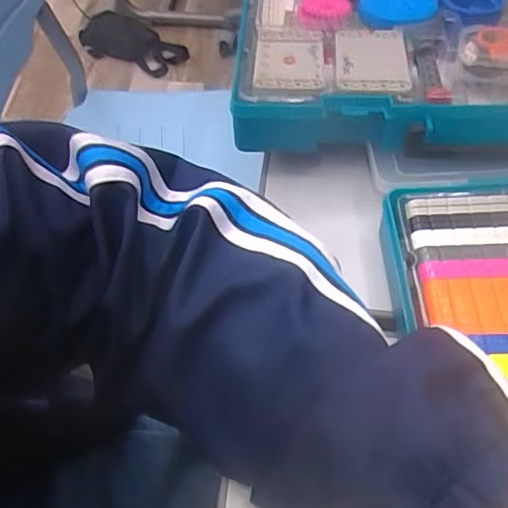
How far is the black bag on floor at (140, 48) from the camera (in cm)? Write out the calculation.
Opposite edges: (82, 27), (186, 62)
Real size ≈ 30.0 cm
Size in pixels = √((186 - 82)² + (62 - 27)²) = 110 px
Focal length ≈ 530 px
Distance from the camera = focal length · real size / size in pixels = 530 · 30.0 / 110 = 144.5 cm
